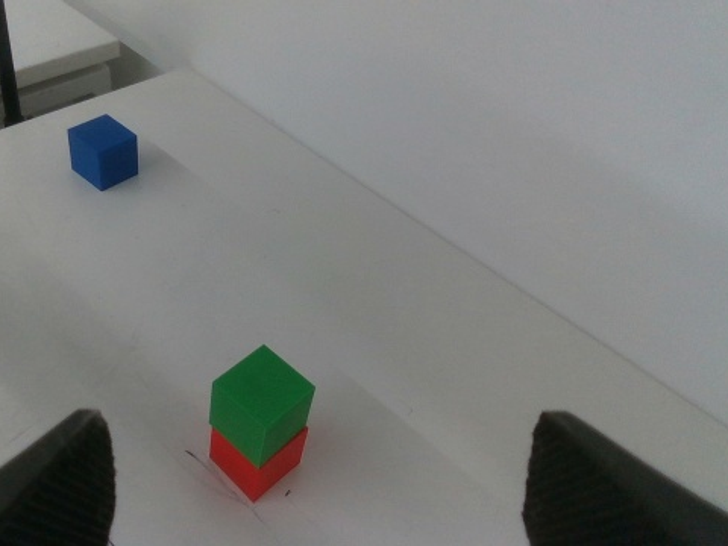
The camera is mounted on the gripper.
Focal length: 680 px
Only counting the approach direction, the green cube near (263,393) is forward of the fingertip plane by 29 cm.
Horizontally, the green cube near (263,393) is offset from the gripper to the left.
